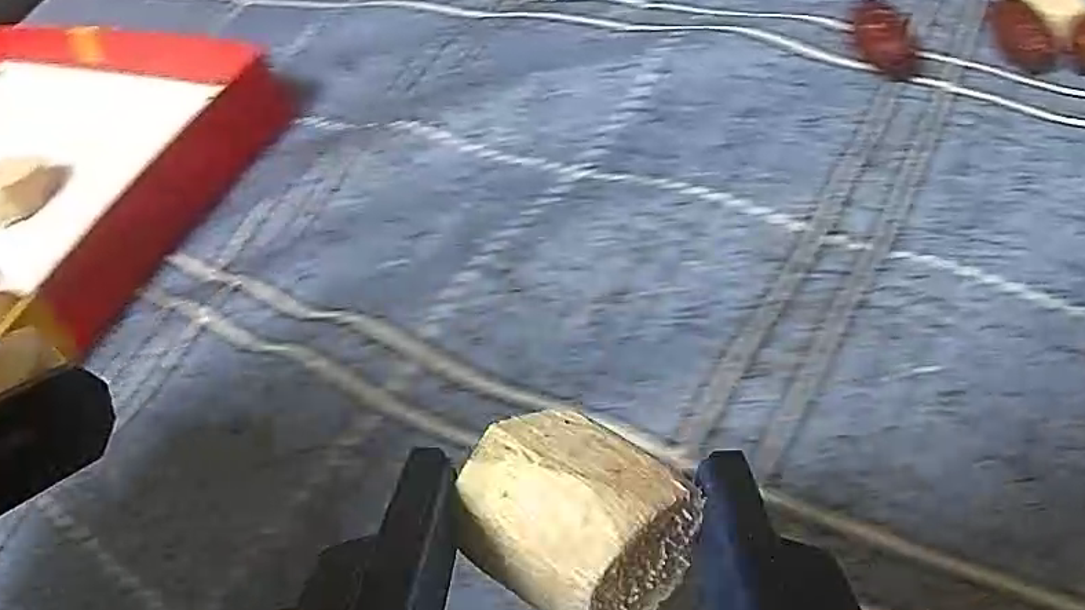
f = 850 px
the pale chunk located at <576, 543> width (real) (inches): 1.4
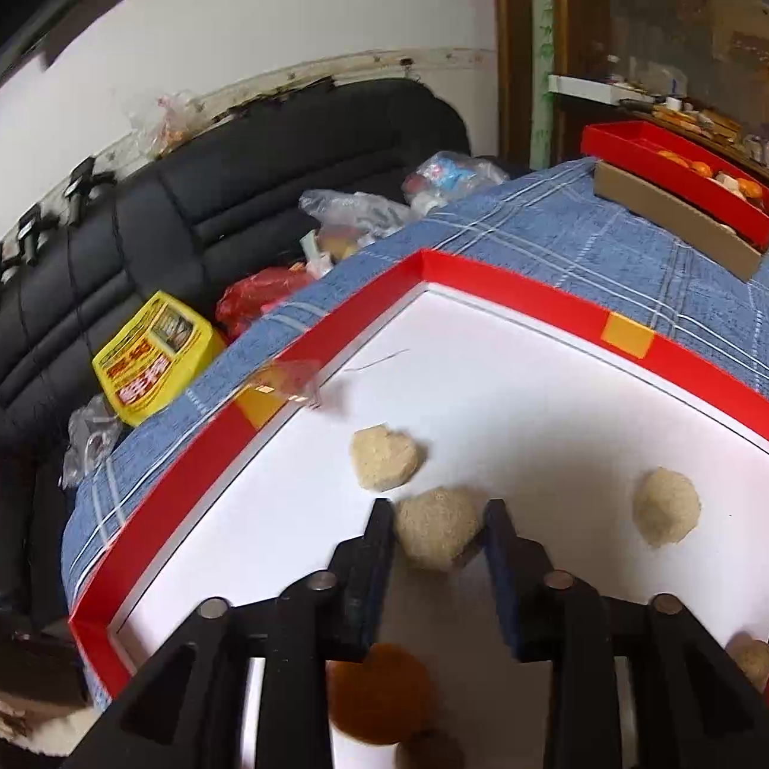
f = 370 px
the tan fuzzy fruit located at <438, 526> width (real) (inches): 1.0
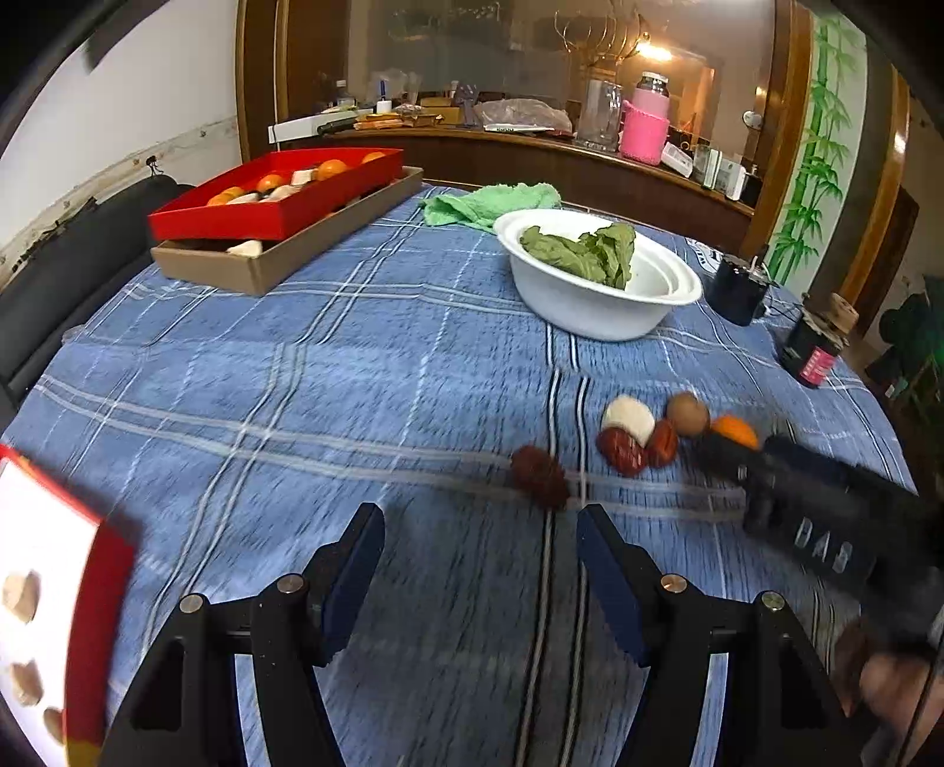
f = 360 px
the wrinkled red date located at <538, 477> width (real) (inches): 0.8
